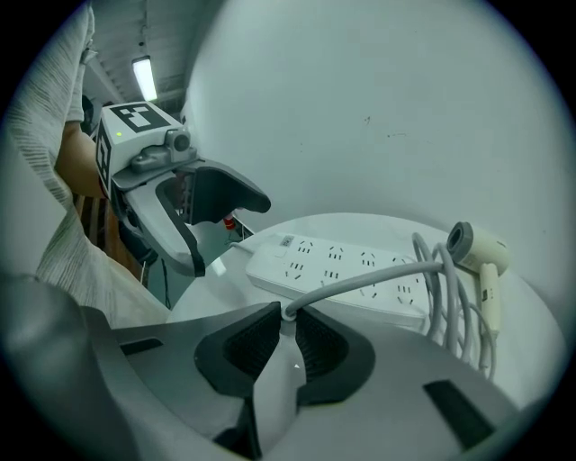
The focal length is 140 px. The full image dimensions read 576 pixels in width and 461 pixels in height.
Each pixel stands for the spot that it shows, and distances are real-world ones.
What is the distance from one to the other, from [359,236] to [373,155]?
0.230 meters

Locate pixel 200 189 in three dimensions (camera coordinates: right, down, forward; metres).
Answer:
(-0.107, -0.051, 0.145)

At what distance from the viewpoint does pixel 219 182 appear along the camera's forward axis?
0.505 ft

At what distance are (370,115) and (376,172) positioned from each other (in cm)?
14.7

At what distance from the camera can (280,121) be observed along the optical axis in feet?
1.484

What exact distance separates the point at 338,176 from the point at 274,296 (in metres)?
0.394

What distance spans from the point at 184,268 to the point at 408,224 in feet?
1.242

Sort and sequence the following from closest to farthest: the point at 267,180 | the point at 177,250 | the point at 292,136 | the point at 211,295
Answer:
the point at 177,250
the point at 211,295
the point at 292,136
the point at 267,180

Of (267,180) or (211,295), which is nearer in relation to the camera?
(211,295)

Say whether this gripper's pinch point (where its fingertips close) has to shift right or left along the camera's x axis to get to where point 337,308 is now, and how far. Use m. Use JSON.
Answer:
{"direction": "right", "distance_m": 0.061}

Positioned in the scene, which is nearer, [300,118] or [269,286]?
[269,286]

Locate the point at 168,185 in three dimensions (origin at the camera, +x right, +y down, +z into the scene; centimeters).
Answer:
(-10.6, -4.1, 9.4)

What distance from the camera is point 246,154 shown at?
2.429 ft

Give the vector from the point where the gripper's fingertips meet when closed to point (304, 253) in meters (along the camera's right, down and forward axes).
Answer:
(0.029, -0.023, 0.072)

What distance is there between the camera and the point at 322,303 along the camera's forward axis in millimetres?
135

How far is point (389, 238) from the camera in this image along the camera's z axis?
0.735ft

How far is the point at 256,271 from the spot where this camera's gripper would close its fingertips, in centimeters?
6.6

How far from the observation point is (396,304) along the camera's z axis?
108mm

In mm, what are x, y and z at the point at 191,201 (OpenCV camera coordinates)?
(-121, -37, 146)

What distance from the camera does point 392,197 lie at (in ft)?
0.983

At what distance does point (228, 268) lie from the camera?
20.9cm

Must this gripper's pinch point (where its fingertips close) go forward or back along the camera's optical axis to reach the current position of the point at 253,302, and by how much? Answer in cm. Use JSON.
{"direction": "forward", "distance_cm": 5.1}

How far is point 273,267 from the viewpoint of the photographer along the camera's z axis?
0.165 metres

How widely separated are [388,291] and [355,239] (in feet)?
0.401

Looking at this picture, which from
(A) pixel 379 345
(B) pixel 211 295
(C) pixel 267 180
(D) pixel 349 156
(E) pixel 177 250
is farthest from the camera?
(C) pixel 267 180

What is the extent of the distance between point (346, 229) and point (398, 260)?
122 mm

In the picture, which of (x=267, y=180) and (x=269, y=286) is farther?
(x=267, y=180)
